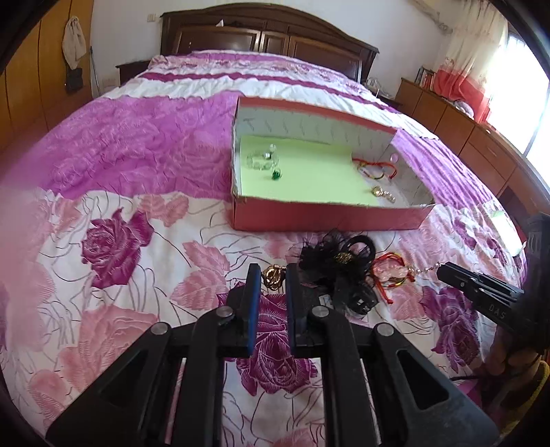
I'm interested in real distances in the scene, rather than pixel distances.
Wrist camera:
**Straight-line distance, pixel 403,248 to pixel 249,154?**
Going straight from pixel 403,248 to pixel 249,154 covers 249 mm.

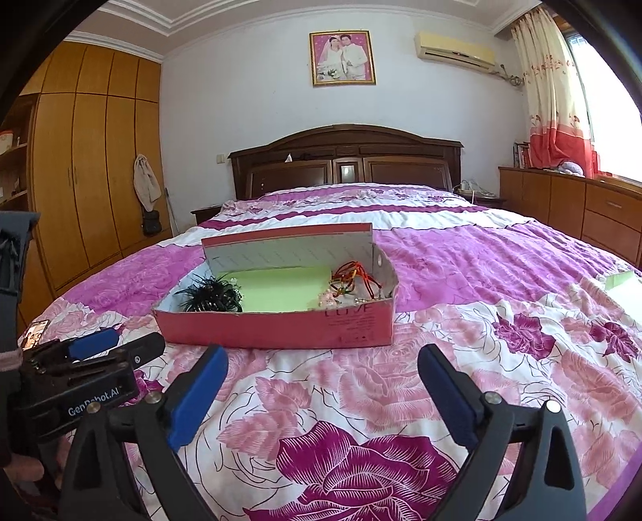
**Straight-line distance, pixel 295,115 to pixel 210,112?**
Going straight from pixel 295,115 to pixel 210,112 covers 865 mm.

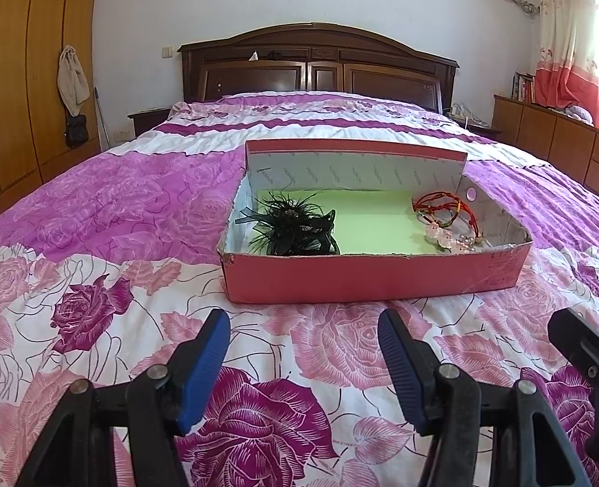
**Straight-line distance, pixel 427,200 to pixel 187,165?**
Going straight from pixel 427,200 to pixel 187,165 covers 425 mm.

